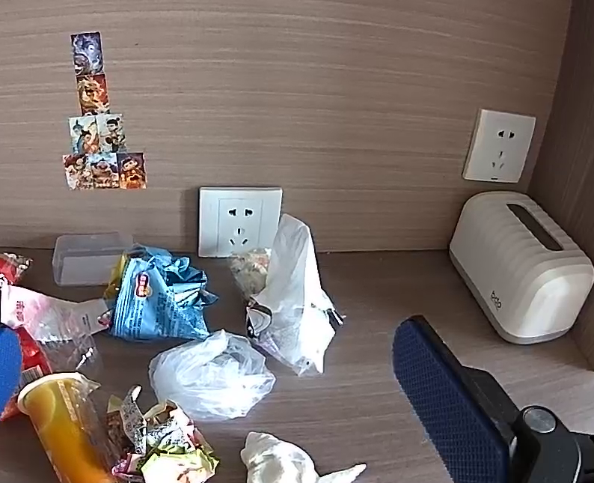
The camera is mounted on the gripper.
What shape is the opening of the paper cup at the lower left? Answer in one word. Round
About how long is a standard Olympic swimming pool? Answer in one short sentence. An Olympic swimming pool is 50 metres long.
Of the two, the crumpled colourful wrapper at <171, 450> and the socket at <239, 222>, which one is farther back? socket
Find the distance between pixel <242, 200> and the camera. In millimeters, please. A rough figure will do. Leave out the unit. 465
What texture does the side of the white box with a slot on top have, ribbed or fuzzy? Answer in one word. Ribbed
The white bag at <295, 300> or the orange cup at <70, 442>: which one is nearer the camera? orange cup
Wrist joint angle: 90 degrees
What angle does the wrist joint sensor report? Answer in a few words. 90 degrees
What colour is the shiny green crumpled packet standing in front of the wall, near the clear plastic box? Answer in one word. Blue
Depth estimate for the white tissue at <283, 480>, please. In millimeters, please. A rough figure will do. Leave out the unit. 273
